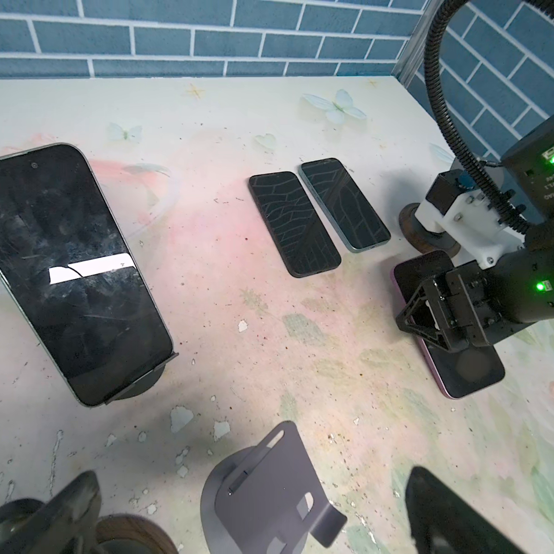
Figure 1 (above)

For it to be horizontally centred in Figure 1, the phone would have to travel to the right.
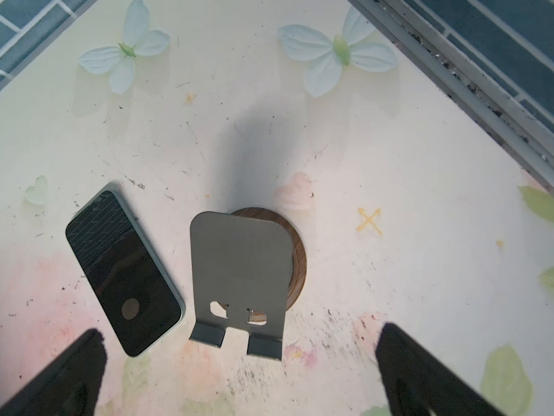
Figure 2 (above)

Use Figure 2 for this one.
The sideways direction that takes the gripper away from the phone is right.
